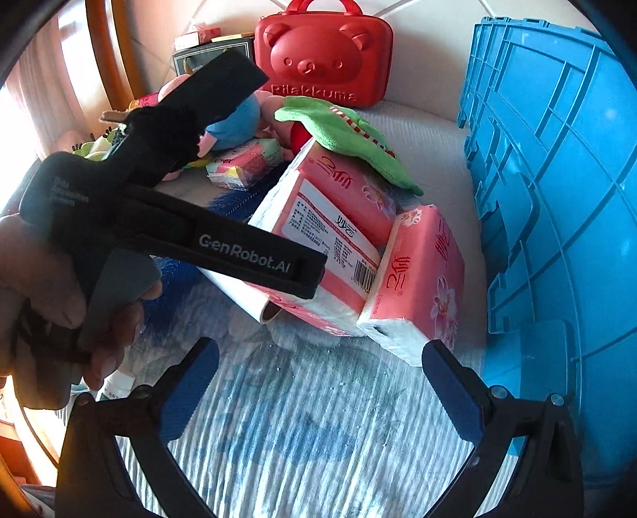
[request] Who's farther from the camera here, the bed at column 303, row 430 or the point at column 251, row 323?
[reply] the point at column 251, row 323
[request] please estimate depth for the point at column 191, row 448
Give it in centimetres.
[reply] 16.2 centimetres
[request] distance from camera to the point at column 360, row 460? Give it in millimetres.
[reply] 166 millimetres
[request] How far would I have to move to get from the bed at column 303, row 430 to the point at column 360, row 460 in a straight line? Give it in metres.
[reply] 0.059 metres
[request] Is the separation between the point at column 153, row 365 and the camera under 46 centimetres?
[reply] yes
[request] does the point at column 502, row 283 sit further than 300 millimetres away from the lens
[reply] no
